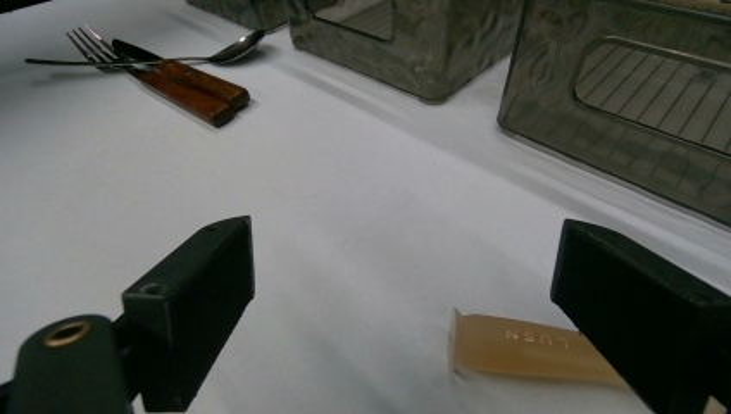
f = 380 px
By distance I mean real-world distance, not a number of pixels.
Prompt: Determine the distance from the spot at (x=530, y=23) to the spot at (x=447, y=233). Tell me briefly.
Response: Roughly 10.2 cm in a straight line.

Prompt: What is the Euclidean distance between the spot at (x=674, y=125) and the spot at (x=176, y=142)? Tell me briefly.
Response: About 28.5 cm, straight-line.

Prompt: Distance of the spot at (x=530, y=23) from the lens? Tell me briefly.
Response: About 16.7 cm from the camera.

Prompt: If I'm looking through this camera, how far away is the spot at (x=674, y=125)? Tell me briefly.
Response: Estimated at 20.0 cm.

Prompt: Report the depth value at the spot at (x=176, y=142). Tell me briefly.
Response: 23.1 cm from the camera.

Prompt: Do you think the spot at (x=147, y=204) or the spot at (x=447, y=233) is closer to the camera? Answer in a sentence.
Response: It looks like the spot at (x=447, y=233) is nearer.

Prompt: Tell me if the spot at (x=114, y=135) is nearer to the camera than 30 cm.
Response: yep

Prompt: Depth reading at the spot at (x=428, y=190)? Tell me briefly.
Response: About 18.7 cm.

